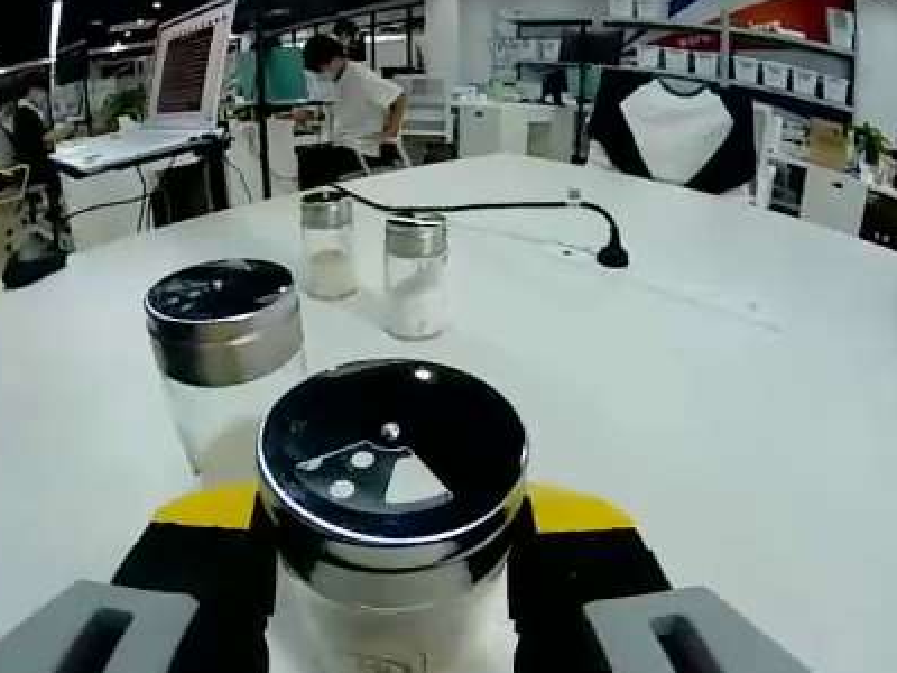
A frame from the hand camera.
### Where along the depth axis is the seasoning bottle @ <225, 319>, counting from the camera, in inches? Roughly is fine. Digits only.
5

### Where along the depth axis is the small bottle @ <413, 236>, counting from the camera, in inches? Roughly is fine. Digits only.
13

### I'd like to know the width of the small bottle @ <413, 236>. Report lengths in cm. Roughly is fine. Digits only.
4

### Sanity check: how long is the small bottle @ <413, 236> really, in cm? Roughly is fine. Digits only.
9

